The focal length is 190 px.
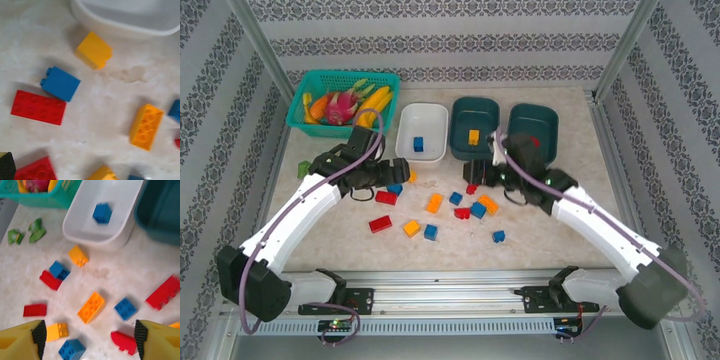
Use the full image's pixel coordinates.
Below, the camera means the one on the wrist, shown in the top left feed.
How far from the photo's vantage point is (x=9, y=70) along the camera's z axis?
0.255 metres

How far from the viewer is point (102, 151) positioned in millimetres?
277

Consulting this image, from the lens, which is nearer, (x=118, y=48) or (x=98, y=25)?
(x=98, y=25)

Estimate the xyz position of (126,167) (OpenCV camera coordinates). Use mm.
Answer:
(56, 118, 284)

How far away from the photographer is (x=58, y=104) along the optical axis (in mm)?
245

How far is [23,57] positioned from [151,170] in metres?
0.256

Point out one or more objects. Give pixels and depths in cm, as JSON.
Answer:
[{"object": "orange cube brick", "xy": [94, 49], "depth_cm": 24.9}, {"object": "small blue brick", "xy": [60, 83], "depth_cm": 23.8}, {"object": "flat red brick", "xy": [38, 107], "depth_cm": 24.1}]

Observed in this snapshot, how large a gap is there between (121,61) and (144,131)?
0.111 m

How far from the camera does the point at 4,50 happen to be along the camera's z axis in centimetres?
25.5

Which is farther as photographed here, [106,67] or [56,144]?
[106,67]

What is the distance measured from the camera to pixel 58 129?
0.265 metres

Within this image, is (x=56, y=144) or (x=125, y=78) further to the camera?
(x=125, y=78)

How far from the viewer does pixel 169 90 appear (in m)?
0.306

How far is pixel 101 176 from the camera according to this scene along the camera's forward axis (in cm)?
25.0

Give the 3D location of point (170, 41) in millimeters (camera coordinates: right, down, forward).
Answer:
(134, -82, 311)

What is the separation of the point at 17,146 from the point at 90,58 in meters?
0.150

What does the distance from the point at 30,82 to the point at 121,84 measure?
0.131m

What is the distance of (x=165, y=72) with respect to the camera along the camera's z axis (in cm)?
30.6
